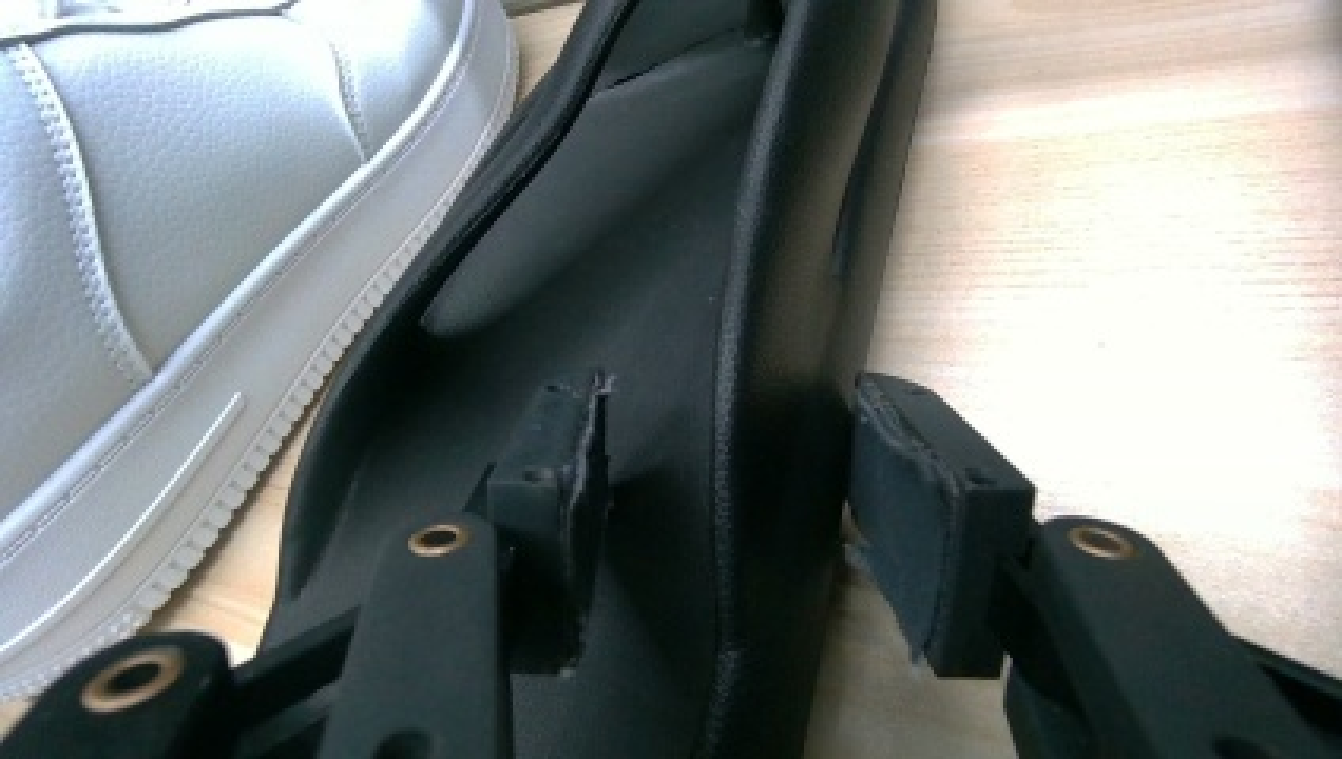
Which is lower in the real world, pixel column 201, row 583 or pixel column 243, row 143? pixel column 201, row 583
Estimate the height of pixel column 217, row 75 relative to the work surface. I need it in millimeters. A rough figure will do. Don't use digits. sixty-eight millimetres
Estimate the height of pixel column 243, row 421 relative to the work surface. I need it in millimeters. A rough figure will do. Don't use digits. sixteen millimetres
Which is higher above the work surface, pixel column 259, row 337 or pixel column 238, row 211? pixel column 238, row 211
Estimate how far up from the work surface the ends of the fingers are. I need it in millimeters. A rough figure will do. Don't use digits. nineteen millimetres
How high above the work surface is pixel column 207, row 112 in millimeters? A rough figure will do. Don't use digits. sixty-five millimetres
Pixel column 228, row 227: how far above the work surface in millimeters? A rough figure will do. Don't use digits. forty-seven millimetres
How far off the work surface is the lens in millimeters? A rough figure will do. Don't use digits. one hundred eleven millimetres
